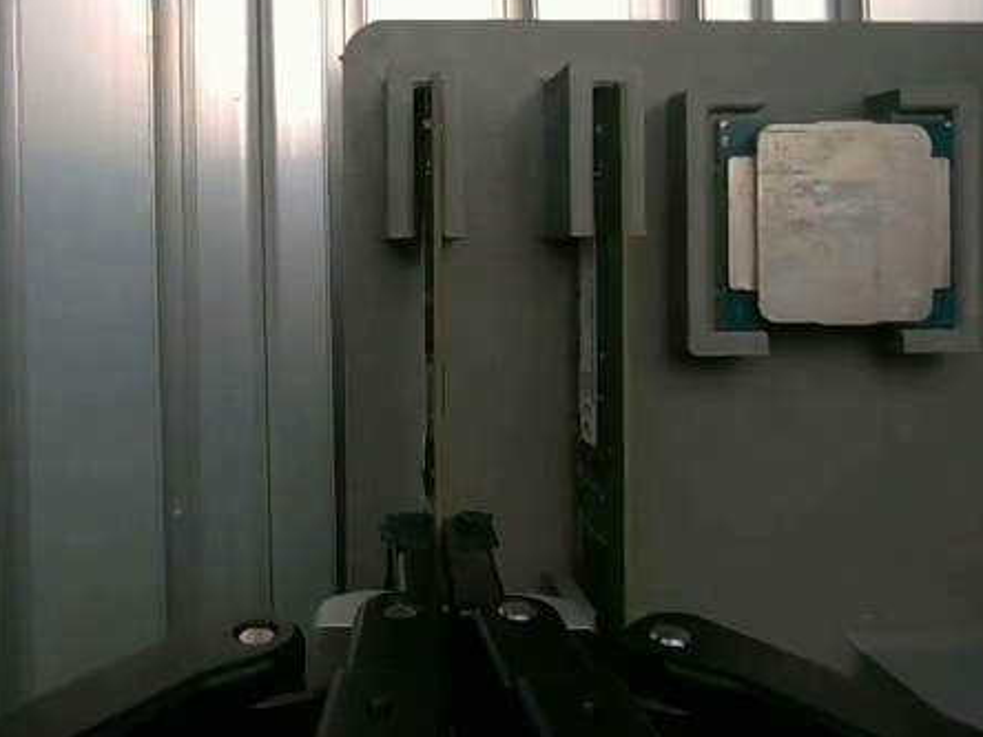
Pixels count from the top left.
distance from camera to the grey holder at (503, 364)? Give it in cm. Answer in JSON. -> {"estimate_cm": 19.6}
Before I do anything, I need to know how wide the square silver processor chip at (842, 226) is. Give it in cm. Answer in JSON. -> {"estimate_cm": 4.3}
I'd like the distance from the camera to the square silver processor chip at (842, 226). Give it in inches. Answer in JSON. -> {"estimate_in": 7.3}
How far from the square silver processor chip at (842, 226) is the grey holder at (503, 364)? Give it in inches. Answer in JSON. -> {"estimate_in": 3.1}
